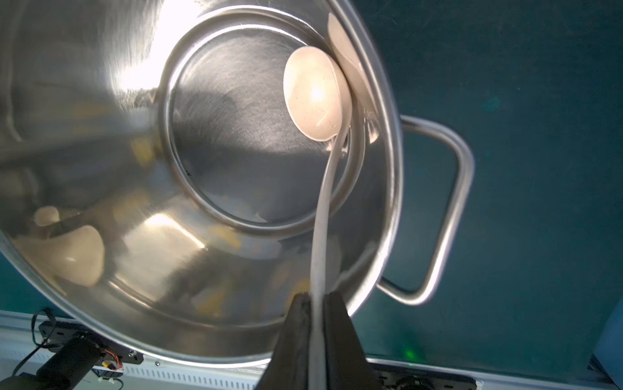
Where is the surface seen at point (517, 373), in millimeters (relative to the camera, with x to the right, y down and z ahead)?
(348, 292, 367)

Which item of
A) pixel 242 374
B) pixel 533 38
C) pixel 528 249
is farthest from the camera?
pixel 242 374

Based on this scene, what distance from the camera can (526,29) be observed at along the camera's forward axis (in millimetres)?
225

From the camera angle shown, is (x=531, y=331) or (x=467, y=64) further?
(x=531, y=331)

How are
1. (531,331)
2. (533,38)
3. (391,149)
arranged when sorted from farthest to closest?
(531,331) → (533,38) → (391,149)

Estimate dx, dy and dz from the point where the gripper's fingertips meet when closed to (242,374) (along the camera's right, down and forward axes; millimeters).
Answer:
(-130, 284, 324)

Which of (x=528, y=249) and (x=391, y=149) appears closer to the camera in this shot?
(x=391, y=149)

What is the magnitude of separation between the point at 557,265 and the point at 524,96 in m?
0.228

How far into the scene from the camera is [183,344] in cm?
17.9

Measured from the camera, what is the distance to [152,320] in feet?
0.620

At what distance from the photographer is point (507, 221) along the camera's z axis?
0.289 metres

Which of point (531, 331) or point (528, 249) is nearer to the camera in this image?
point (528, 249)

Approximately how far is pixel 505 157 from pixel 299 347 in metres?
0.323

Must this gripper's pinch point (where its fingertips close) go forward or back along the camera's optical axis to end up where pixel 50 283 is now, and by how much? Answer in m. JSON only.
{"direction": "forward", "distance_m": 0.068}

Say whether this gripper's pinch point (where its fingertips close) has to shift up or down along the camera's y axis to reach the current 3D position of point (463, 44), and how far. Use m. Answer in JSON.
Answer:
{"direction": "up", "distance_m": 0.194}

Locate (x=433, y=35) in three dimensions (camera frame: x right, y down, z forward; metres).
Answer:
(0.133, -0.152, 0.234)

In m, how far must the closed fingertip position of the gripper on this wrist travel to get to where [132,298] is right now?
0.196

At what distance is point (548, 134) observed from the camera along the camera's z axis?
0.831 feet

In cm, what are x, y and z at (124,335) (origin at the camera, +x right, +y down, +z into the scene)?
(-14.6, 10.8, 17.0)

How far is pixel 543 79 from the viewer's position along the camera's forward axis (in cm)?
23.7

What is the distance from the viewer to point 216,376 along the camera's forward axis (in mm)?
430

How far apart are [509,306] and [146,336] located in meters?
0.462

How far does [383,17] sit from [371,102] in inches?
7.20

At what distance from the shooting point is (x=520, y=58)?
0.233m

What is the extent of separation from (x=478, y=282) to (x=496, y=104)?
23.3 cm

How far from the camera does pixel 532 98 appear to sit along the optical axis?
24.4 centimetres

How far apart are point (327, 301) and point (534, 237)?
36.0 centimetres
